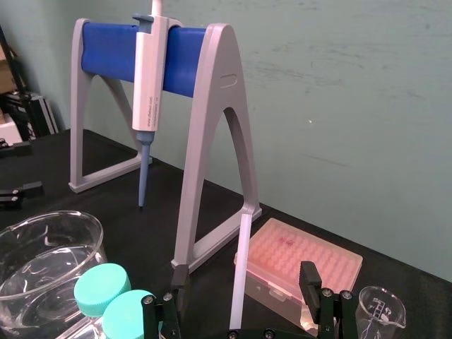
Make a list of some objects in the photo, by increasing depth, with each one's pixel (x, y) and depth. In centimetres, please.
1. bottle with turquoise cap: [123, 318], 16.4 cm
2. white plastic strip: [238, 295], 17.4 cm
3. bottle with turquoise cap: [100, 284], 18.5 cm
4. small glass beaker: [42, 258], 25.8 cm
5. small glass beaker: [380, 314], 28.0 cm
6. white and blue pipette: [152, 35], 28.2 cm
7. pink pipette tip box: [277, 251], 31.2 cm

